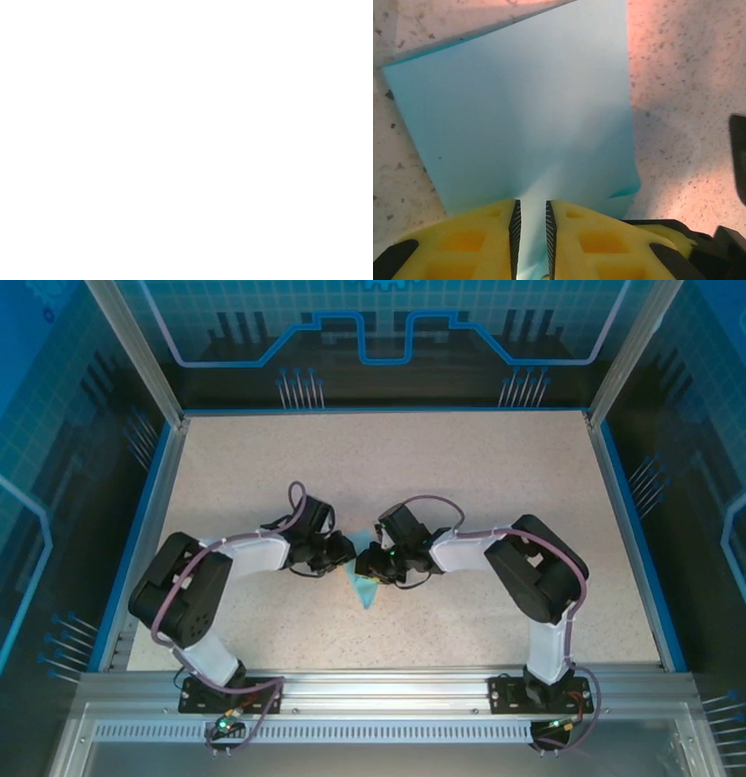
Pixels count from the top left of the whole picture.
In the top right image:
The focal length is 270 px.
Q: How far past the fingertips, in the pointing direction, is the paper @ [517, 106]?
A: 1.9 cm
